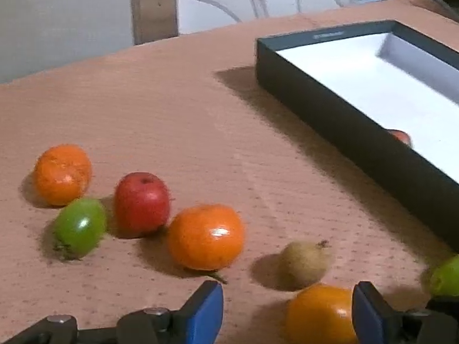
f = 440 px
Please give distance of the red apple @ column 140, row 198 from the orange fruit @ column 205, row 235. Report lengths in mm.
The estimated distance from the orange fruit @ column 205, row 235 to the red apple @ column 140, row 198 is 47 millimeters.

Depth to the green fruit @ column 81, row 222, please. Report lengths in mm.
Measured from the camera, the green fruit @ column 81, row 222 is 216 millimeters away.

How wide do my fingers need to spread to hold the orange fruit @ column 205, row 235? Report lengths in mm.
To grasp the orange fruit @ column 205, row 235, the gripper must open about 38 millimeters.

Can you measure the tangerine @ column 320, row 323 to the green fruit @ column 81, row 222? Report lengths in mm.
A string stretched from the tangerine @ column 320, row 323 to the green fruit @ column 81, row 222 would measure 134 millimeters.

